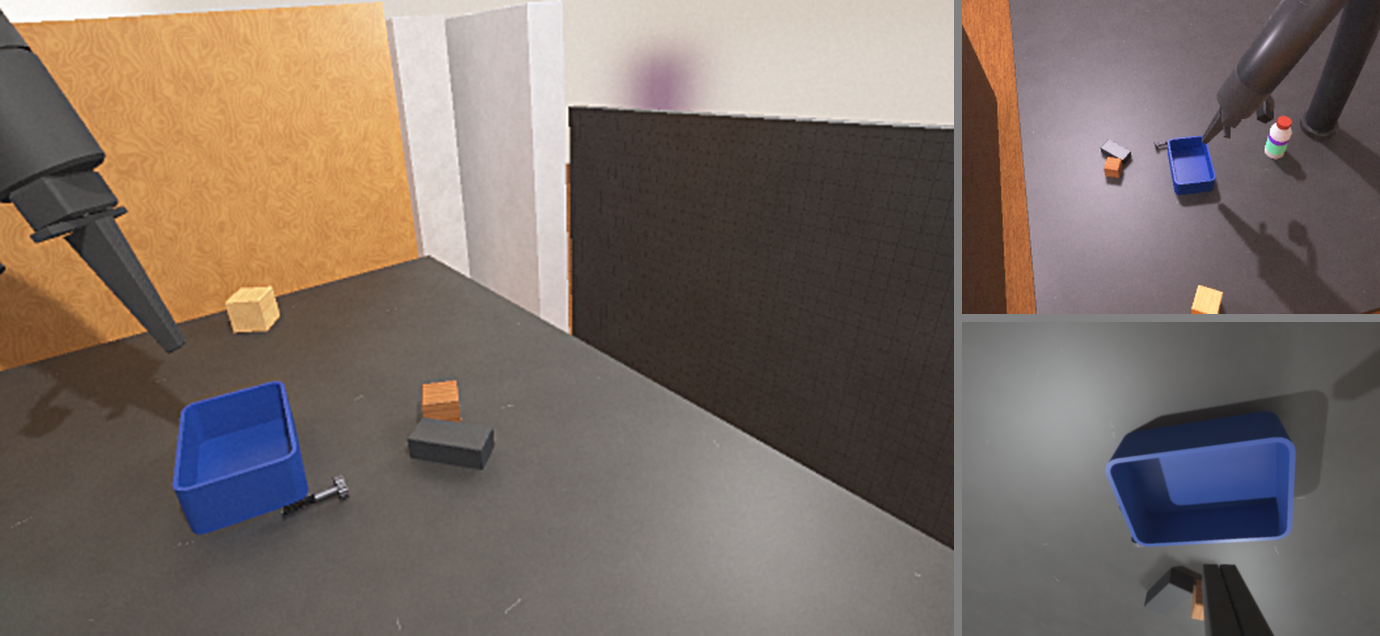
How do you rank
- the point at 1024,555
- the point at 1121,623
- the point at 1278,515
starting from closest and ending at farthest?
1. the point at 1278,515
2. the point at 1024,555
3. the point at 1121,623

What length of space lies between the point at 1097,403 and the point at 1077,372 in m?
0.026

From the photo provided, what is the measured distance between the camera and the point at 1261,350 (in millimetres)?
170

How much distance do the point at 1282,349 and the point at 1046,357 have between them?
162 mm

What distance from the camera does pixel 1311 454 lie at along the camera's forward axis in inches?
8.12

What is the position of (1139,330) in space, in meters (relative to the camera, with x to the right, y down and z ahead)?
(-0.020, -0.097, 0.171)

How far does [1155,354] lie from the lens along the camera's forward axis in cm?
17.9

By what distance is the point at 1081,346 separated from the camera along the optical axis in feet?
0.595

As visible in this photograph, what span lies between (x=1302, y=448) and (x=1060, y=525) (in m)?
0.253

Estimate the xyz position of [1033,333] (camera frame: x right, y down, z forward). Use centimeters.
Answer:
(-9.5, -10.0, 18.0)

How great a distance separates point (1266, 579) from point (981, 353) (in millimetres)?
341

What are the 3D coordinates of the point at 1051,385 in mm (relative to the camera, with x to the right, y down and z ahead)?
(-91, -71, 200)

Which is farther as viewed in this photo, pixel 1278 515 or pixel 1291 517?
pixel 1278 515

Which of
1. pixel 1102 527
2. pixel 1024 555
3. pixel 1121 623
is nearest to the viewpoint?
pixel 1102 527

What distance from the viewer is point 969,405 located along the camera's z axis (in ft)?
0.719

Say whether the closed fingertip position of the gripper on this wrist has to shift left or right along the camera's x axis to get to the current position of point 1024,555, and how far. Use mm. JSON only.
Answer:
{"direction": "left", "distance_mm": 207}

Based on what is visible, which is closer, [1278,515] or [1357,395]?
[1357,395]

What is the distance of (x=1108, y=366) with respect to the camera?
0.613ft

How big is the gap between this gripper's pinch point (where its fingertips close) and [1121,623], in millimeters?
357

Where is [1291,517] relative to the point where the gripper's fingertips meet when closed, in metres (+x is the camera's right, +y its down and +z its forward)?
(0.067, -0.014, 0.075)

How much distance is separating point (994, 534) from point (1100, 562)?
13.2 centimetres

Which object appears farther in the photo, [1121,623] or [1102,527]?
[1121,623]

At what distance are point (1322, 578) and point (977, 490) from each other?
0.383 metres

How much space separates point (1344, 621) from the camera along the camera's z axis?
1.081 feet

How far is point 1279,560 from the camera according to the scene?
0.280 metres

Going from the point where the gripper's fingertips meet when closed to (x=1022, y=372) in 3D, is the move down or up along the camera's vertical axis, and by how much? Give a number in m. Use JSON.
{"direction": "up", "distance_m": 0.121}

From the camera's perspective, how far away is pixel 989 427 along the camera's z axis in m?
0.229
